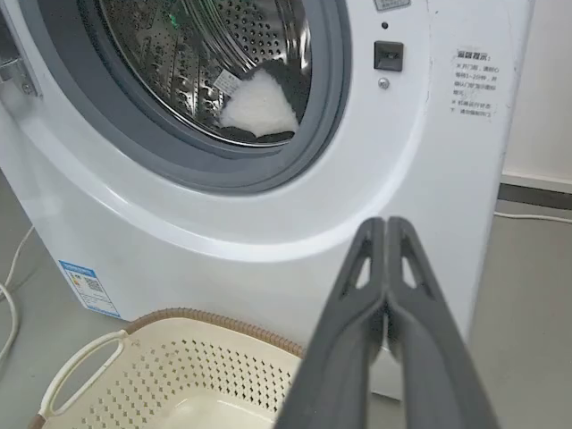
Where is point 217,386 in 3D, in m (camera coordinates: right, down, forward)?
(-0.092, 0.239, 0.641)

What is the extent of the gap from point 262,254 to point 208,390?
0.846 feet

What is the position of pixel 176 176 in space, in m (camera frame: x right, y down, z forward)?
(-0.119, -0.043, 0.519)

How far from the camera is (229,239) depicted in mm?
539

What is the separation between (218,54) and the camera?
0.570 m

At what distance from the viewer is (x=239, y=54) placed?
0.567 meters

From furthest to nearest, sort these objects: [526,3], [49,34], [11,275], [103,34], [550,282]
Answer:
[11,275]
[550,282]
[103,34]
[49,34]
[526,3]

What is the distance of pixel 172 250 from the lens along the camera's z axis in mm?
574

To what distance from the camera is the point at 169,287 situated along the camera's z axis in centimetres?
63.2

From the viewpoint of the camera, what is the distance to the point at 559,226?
796mm

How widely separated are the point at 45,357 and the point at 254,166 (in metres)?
0.534

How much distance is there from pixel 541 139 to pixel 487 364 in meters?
0.464

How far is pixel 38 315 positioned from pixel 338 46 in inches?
29.45

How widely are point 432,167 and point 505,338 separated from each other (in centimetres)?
44.5

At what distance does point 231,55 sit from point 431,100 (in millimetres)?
335

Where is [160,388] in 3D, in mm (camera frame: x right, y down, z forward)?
(-165, 234, 634)

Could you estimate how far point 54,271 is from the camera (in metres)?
0.926

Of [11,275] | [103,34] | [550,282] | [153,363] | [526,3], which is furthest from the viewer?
[11,275]

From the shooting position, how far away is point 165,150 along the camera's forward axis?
0.532 metres

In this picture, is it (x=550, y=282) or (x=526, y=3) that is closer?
(x=526, y=3)

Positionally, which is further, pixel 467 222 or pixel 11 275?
pixel 11 275

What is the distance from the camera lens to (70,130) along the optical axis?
55.5 cm
